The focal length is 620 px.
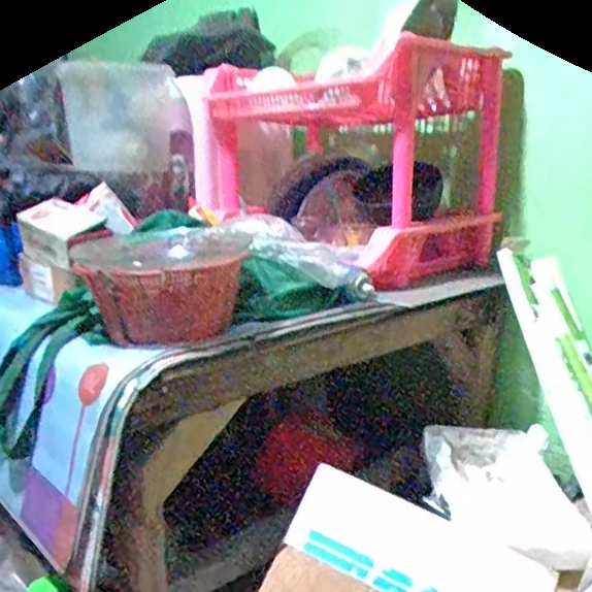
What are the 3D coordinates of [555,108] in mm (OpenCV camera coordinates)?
(403, -291, 963)

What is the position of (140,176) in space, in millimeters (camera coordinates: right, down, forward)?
(-294, -226, 1173)

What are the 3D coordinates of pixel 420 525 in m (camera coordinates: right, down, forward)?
(0.132, 0.243, 0.656)

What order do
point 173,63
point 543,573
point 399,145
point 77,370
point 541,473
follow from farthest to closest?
point 173,63
point 541,473
point 399,145
point 77,370
point 543,573

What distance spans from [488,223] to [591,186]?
0.537 feet

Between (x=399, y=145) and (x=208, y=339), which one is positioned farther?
(x=399, y=145)

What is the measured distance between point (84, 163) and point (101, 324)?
1.307 ft

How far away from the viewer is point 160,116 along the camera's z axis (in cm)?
114.8

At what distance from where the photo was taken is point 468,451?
100.9cm

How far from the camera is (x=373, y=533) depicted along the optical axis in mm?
649

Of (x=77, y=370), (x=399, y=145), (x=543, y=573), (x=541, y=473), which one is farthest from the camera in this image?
(x=541, y=473)

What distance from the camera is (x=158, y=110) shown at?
1.14m

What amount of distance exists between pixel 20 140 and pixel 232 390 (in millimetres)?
831

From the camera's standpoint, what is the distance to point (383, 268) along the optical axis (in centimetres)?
90.7

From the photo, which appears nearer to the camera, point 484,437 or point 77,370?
point 77,370

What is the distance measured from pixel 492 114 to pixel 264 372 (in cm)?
58.9

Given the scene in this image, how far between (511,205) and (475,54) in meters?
0.26

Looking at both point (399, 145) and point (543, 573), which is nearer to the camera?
point (543, 573)

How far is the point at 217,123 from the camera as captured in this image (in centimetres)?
114.5

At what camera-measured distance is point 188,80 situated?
1132 mm

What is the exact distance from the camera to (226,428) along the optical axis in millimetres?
766

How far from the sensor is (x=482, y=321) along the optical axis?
1063 millimetres

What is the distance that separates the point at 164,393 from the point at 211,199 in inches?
23.11
